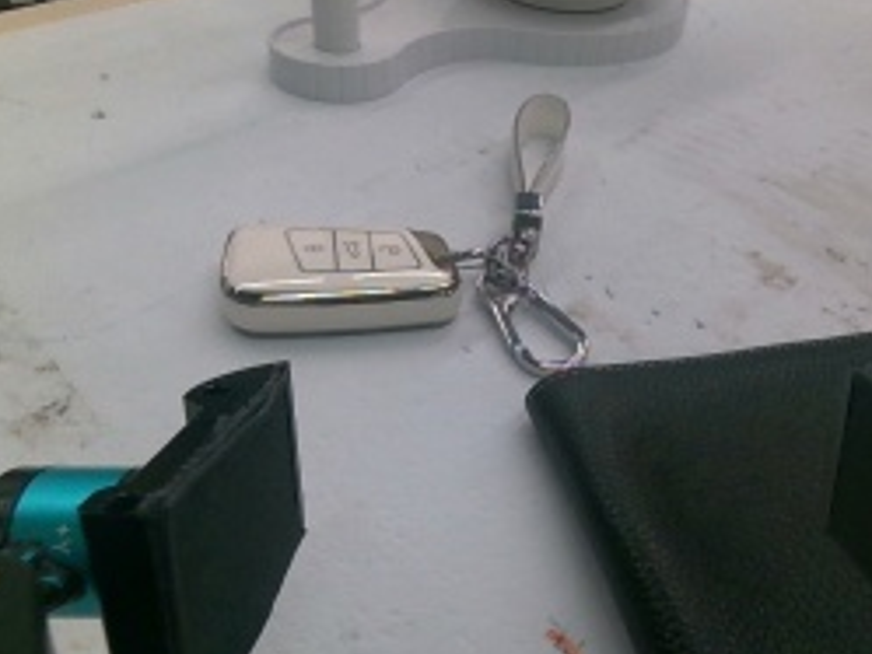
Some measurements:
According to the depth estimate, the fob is 21.2 centimeters from the camera.
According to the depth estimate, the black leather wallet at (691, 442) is 18.5 centimeters from the camera.
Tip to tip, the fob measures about 6.5 centimeters.
